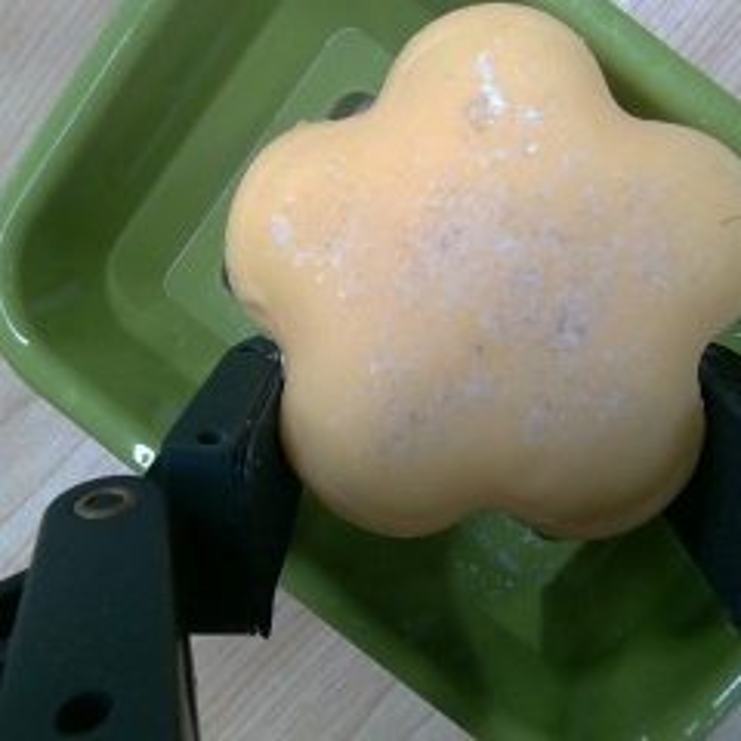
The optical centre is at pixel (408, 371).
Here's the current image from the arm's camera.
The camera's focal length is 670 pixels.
Question: From the gripper camera's point of view, where exactly is the orange flower-shaped soap? Please answer with x, y, z in m using the axes x right, y down, z forward.
Answer: (0.009, -0.013, 0.068)

